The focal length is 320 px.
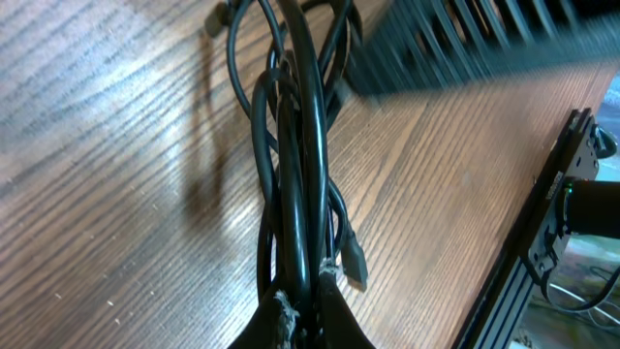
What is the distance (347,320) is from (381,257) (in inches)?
8.18

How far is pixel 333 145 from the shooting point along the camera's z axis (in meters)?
0.232

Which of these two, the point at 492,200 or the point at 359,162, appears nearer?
the point at 359,162

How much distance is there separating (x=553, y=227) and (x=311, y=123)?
396 millimetres

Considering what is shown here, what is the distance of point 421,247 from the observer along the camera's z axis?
0.288 meters

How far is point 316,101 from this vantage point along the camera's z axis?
0.079 m

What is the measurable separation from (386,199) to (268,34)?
154 millimetres

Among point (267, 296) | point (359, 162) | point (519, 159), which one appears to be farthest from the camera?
point (519, 159)

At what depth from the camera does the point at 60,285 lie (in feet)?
0.498

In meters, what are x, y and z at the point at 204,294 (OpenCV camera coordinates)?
(-0.064, 0.072, 0.188)

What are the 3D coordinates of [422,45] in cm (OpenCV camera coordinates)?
(3.1, -3.6, 8.7)

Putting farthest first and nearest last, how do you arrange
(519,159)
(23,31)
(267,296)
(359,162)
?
(519,159), (359,162), (23,31), (267,296)

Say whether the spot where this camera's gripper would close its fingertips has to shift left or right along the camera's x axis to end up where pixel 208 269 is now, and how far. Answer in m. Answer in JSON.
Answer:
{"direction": "left", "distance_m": 0.060}

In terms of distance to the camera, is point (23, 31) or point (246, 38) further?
point (246, 38)

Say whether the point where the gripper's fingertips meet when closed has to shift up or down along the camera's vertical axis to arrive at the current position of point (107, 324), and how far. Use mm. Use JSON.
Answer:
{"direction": "down", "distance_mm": 44}

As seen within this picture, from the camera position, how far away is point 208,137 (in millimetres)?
186

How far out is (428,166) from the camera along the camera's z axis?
28.8cm

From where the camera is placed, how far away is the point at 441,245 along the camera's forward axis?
302 mm

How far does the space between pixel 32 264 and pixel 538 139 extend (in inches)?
19.40

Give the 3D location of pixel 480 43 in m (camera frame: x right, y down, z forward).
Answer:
(0.045, -0.035, 0.082)

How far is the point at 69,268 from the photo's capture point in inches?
6.04

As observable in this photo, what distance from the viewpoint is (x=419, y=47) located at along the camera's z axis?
0.286ft

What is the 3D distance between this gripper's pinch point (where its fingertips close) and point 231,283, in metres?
0.117

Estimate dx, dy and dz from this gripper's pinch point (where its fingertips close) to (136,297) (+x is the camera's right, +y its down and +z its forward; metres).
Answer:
(-0.094, 0.032, 0.074)

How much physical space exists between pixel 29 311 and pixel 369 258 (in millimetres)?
210

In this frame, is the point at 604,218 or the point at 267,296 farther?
the point at 604,218

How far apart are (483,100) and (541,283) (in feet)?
0.717
